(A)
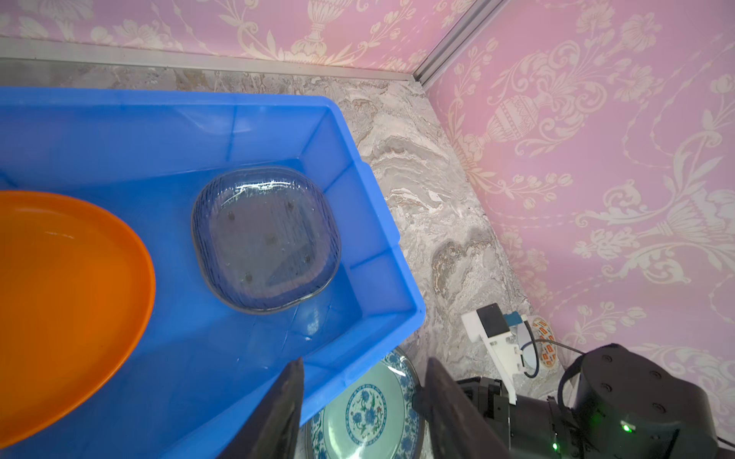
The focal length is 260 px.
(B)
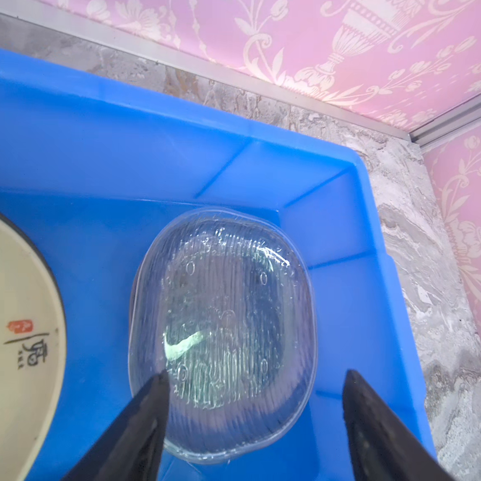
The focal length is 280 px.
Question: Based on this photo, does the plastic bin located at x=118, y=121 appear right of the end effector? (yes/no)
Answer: no

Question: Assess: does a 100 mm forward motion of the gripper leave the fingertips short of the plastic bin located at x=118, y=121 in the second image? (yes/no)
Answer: no

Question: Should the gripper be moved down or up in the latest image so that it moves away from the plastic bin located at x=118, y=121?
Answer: down

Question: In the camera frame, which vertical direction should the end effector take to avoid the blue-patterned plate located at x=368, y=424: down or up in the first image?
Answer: up

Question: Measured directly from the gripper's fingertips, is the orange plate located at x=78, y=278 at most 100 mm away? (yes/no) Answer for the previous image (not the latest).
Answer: no

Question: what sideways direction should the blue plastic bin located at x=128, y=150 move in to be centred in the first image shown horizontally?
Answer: right

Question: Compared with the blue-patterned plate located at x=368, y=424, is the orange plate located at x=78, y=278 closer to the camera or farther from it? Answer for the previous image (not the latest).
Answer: closer

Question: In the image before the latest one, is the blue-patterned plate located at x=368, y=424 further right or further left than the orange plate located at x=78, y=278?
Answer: right

